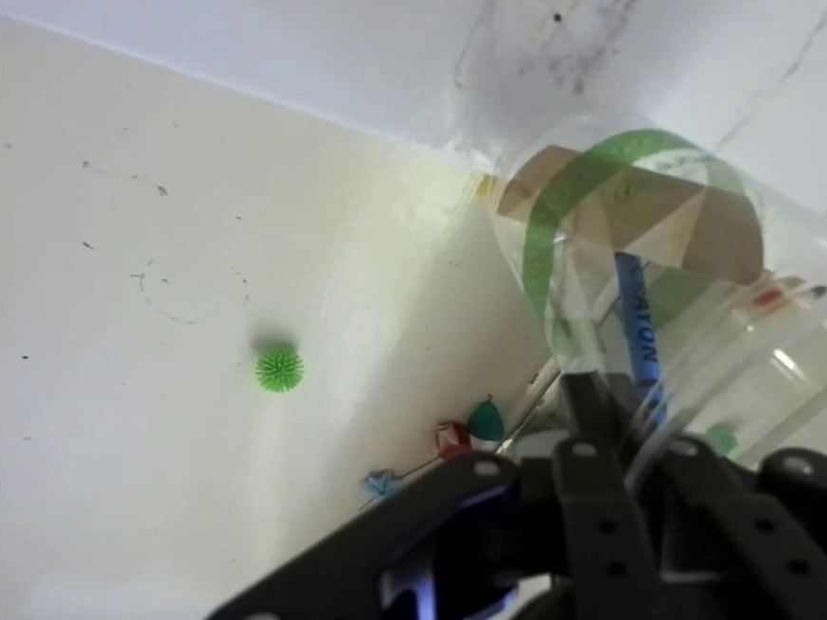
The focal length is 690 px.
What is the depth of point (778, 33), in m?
0.206
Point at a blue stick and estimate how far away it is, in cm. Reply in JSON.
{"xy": [632, 285], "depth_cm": 17.0}
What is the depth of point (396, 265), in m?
0.537
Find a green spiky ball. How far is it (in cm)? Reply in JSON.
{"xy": [278, 365], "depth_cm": 57.3}
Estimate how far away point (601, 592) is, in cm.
8.4
